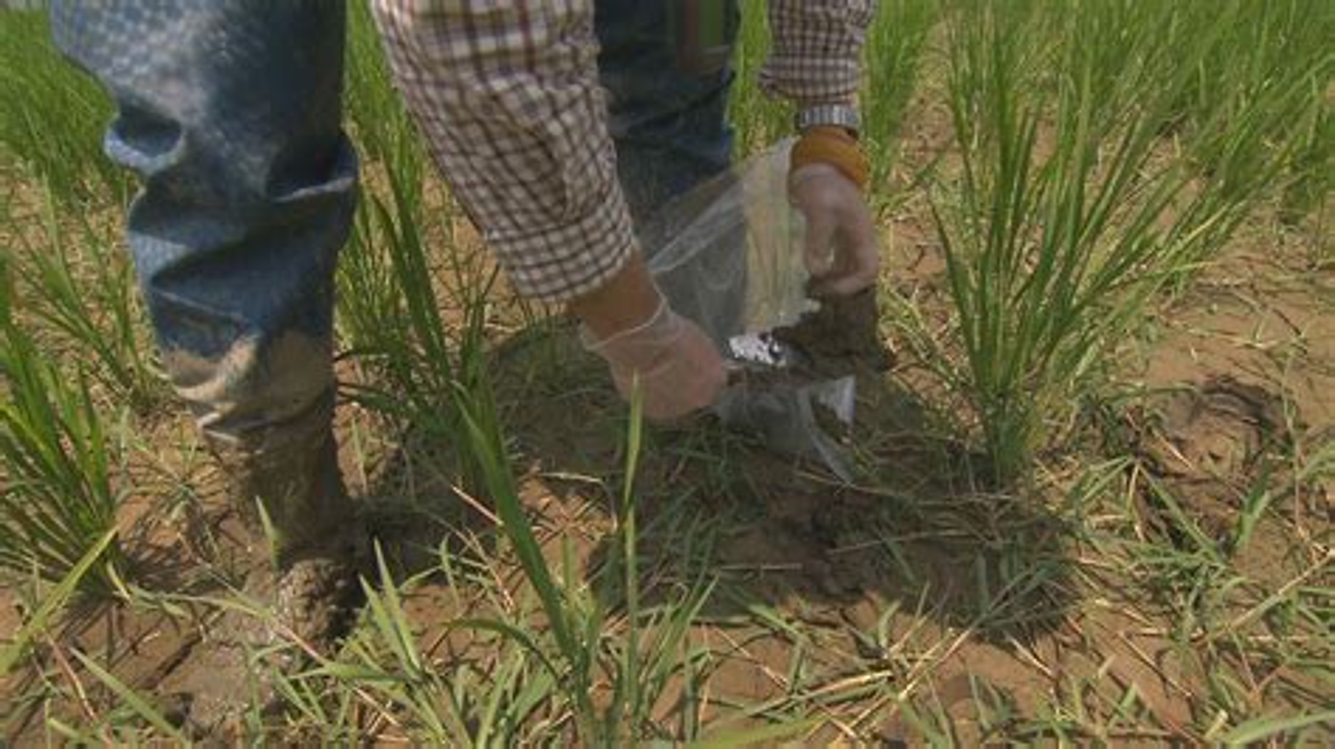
- How far would I have to move to get from the muddy rubber boot located at (280, 575) to the white glove located at (663, 364) in a straight line?
A. 33.2 cm
B. 21.2 cm
C. 13.6 cm
D. 8.7 cm
- A.
- Find the distance between the muddy rubber boot and the camera.
A. 136.7 cm
B. 86.5 cm
C. 216.2 cm
D. 341.9 cm
- B.
- Quick one: the white glove located at (663, 364) or the spot at pixel (688, 133), which is farther out from the camera?
A. the white glove located at (663, 364)
B. the spot at pixel (688, 133)
- B.
- Along the viewing direction, how far away is the spot at pixel (477, 550)?
A. 42.5 cm
B. 181.8 cm
C. 20.5 cm
D. 87.9 cm
- D.
- Please compare the spot at pixel (953, 446) and the spot at pixel (449, 57) and say which is nearer to the camera.
A. the spot at pixel (953, 446)
B. the spot at pixel (449, 57)
- B.
